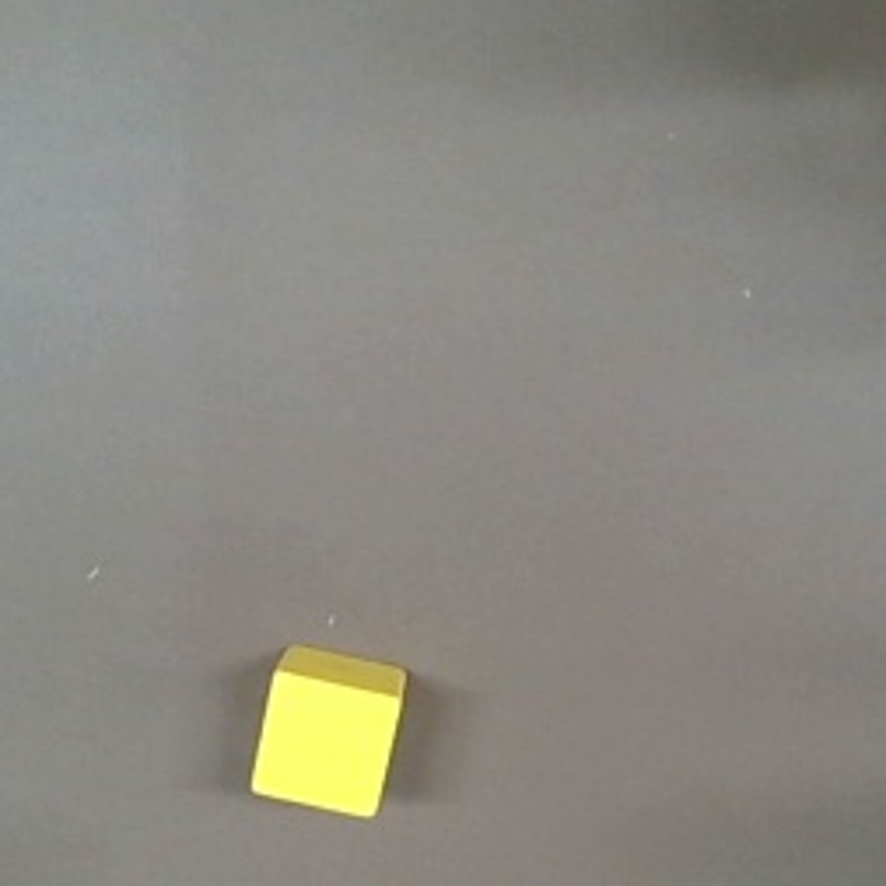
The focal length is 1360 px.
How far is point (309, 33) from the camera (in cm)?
51.2
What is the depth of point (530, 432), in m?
0.54
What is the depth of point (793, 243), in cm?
52.2
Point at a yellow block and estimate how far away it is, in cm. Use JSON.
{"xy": [323, 737], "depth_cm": 51.4}
